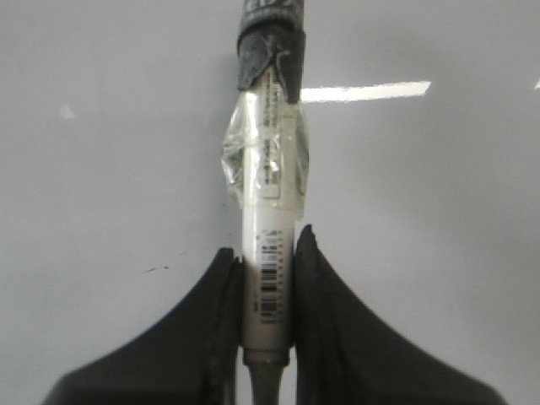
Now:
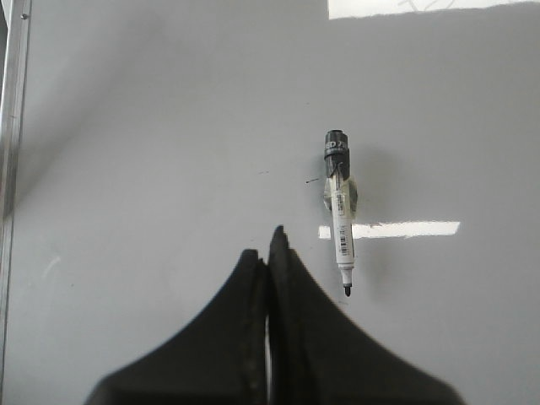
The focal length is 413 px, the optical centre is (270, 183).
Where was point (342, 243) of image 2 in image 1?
out of view
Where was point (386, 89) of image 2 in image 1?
[439, 87]
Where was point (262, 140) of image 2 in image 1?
[157, 204]
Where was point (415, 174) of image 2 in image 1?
[480, 280]
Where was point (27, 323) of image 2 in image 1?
out of view
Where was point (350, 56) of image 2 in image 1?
out of view
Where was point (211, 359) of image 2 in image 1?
on the gripper
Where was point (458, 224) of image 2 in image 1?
out of view
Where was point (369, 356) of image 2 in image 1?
on the gripper
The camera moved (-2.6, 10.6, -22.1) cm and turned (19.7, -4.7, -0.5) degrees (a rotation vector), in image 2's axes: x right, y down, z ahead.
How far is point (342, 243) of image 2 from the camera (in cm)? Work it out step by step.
Same point in image 1: out of view, so can't triangulate
Depth: about 33.6 cm
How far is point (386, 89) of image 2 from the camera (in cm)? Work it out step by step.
Same point in image 1: (439, 87)
Lens distortion: small
Corrected for the turn = (439, 87) rotated by (-19.7, 4.7, 0.5) degrees = (477, 232)
Shift in y = 232 - 89 = 143 px
Pixels from centre = 232 - 183 = 49 px
Depth = (focal length * move down - pixels from centre * move ahead) / shift = (413 * 10.6 - 49 * (-22.1)) / 143 = (4377.8 - (-1082.9)) / 143 = 5460.7 / 143 = 38.2 cm
